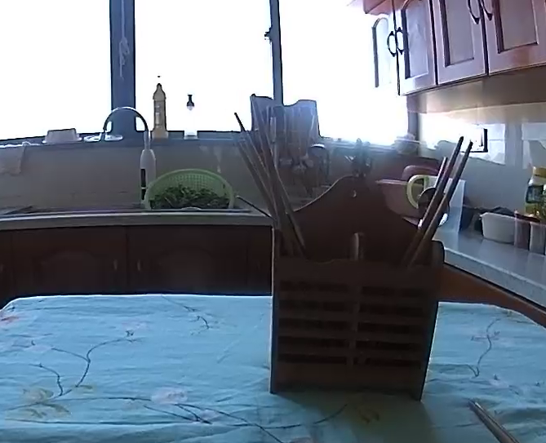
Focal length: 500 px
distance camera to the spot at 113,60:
205.8 centimetres
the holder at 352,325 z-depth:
42.0 centimetres
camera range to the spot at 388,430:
36.4 centimetres
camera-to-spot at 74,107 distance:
206.0 centimetres
